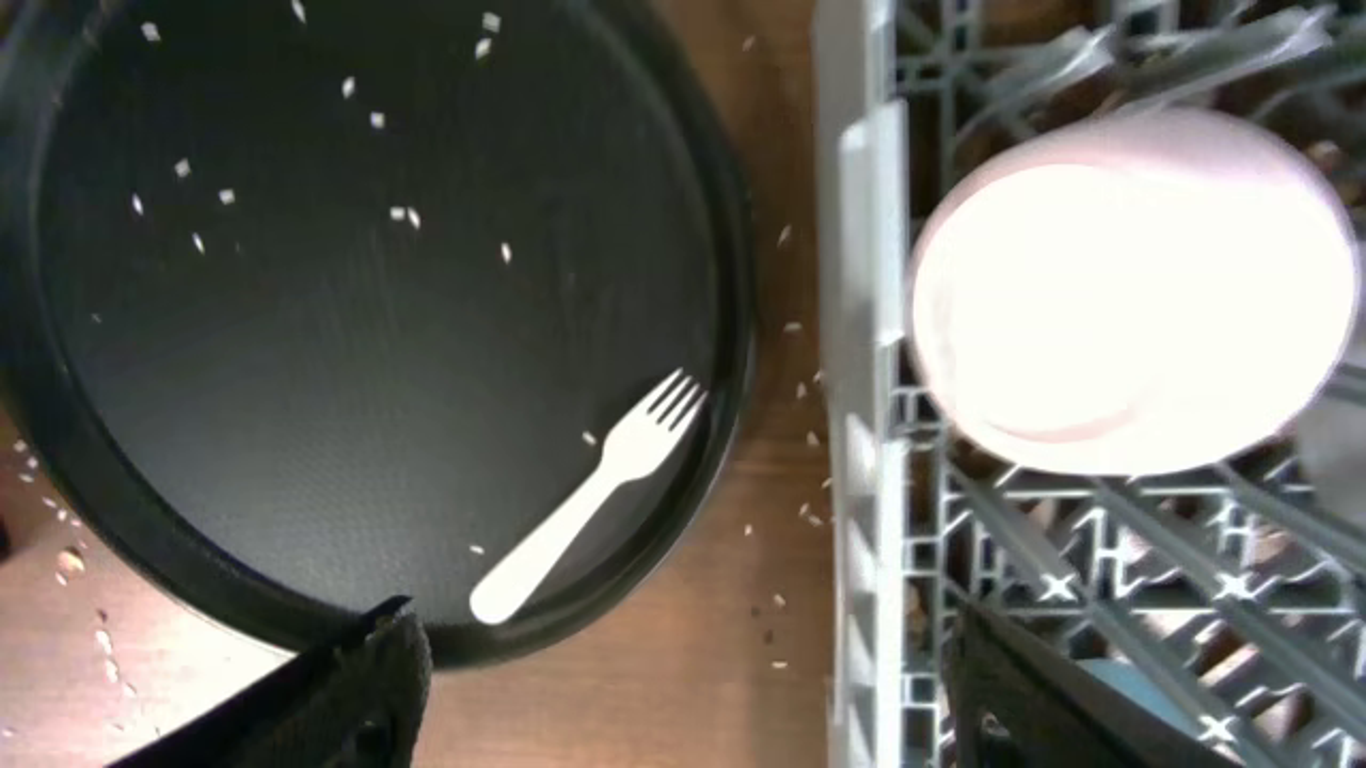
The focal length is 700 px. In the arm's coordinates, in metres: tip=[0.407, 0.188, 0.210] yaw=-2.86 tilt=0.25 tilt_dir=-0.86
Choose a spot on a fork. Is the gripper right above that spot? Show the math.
Fork: pixel (647, 434)
Spot straight below the gripper: (731, 367)
Offset right in the picture ≈ -0.036 m
Offset up in the picture ≈ -0.031 m
Picture right, in the arm's axes = (cos(yaw), sin(yaw)) = (cos(-2.86), sin(-2.86)) = (-0.961, -0.278)
Picture up, in the arm's axes = (-sin(yaw), cos(yaw)) = (0.278, -0.961)
Move = offset right × picture right + offset up × picture up = -0.036 × (-0.961, -0.278) + (-0.031) × (0.278, -0.961) = (0.026, 0.040) m
Goal = tip + move = (0.407, 0.188) + (0.026, 0.040) = (0.433, 0.228) m
Length of the move = √(0.026² + 0.040²) = 0.048 m
Lined up (within 0.02 m)? 0.048 ≥ 0.02, so no
